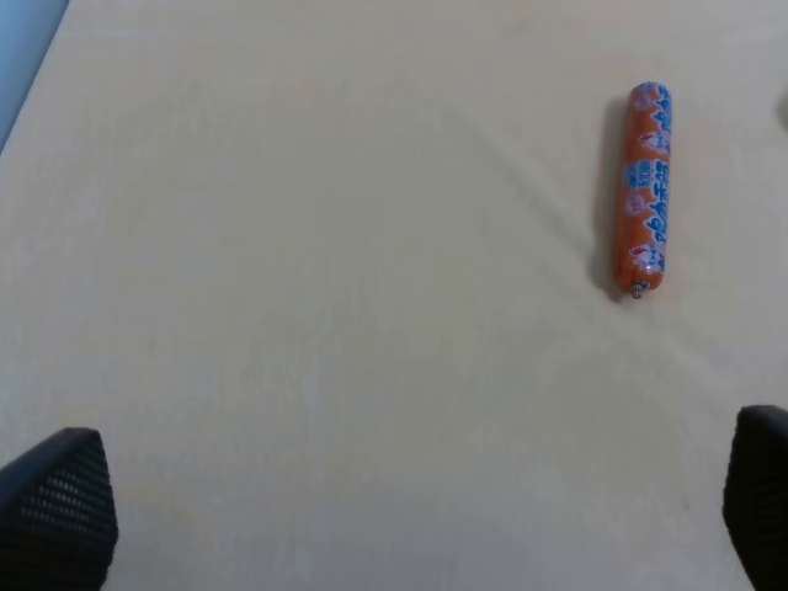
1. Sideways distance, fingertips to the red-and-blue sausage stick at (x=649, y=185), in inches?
5.7 in to the right
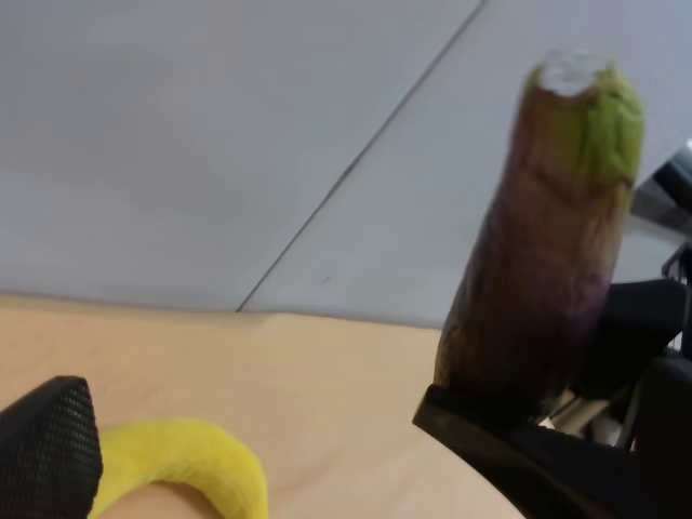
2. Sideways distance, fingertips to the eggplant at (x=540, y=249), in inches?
1.7 in to the right
